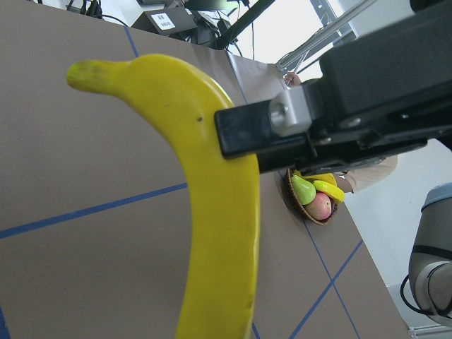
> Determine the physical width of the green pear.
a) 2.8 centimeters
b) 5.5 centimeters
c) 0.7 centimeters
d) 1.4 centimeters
b
